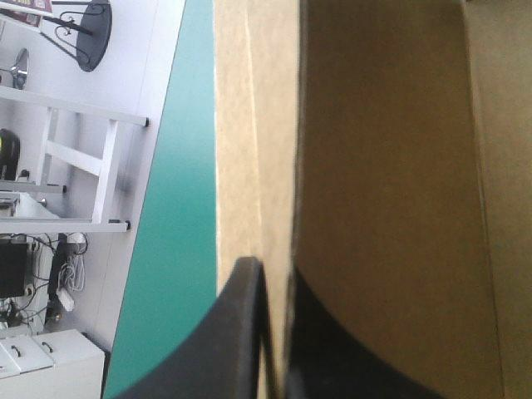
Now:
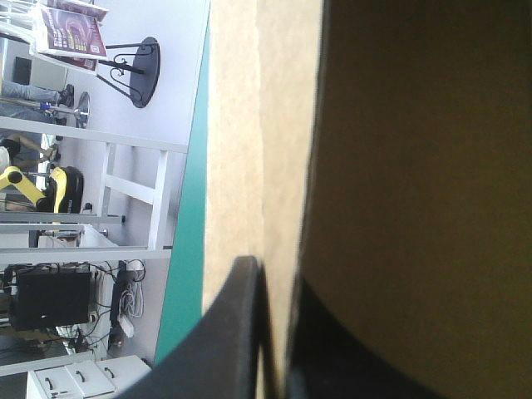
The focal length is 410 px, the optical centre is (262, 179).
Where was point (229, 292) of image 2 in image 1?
on the gripper
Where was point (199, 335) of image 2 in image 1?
on the gripper
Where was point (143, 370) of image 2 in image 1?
[83, 344]
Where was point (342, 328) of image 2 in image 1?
on the gripper
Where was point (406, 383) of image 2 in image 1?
on the gripper
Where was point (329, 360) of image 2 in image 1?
on the gripper
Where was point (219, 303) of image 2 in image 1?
on the gripper
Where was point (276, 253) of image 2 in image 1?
moved
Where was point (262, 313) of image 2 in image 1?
on the gripper
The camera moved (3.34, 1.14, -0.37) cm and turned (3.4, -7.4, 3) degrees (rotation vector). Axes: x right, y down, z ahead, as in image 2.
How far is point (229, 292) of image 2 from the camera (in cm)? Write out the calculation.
Match in image 1: it moves with the camera, so can't triangulate
Estimated depth: about 9.5 cm
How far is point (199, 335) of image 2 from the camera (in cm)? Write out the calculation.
Match in image 1: it moves with the camera, so can't triangulate
Estimated depth: about 7.8 cm
